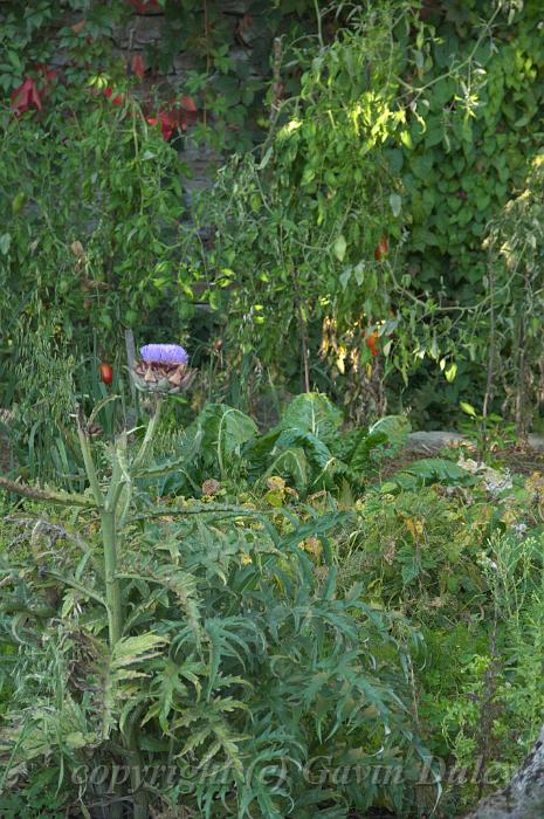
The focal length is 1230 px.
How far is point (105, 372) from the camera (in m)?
5.207
